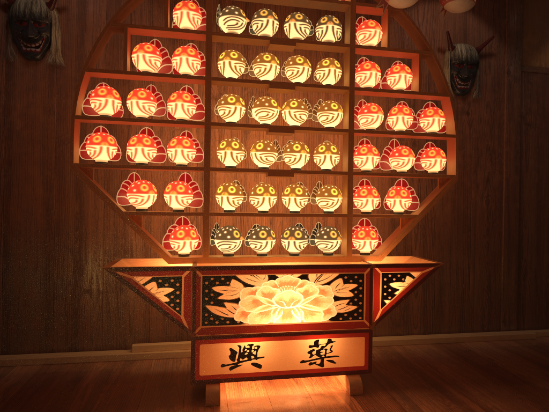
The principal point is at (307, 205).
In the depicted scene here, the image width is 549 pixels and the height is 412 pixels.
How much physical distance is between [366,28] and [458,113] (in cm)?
113

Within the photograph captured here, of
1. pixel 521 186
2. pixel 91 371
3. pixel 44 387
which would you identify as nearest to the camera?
pixel 44 387

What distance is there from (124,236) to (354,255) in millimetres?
1380

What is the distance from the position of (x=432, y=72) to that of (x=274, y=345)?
1.69m

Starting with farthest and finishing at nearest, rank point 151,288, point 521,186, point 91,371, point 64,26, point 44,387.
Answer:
point 521,186 > point 64,26 > point 91,371 > point 44,387 > point 151,288

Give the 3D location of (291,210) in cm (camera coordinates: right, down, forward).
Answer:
(-8, 2, 244)

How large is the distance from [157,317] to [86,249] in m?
0.58

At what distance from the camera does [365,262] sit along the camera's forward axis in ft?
7.95

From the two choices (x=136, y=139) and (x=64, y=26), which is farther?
(x=64, y=26)

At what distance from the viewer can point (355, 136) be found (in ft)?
10.2

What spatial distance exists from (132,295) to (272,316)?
3.46 ft

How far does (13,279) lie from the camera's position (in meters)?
2.69

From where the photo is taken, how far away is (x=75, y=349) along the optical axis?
277cm

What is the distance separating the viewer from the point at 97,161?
2229 millimetres

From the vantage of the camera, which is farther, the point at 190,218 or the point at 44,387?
the point at 190,218

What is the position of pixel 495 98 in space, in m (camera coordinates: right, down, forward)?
(1.32, -0.76, 3.34)

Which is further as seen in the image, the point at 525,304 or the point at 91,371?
the point at 525,304

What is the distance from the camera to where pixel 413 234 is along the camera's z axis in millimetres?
3215

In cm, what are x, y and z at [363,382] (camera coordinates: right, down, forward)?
(29, 91, 244)

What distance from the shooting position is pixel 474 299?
3.32m

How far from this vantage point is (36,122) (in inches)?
107

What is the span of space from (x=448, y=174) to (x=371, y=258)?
67 cm

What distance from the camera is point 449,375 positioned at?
8.38 ft
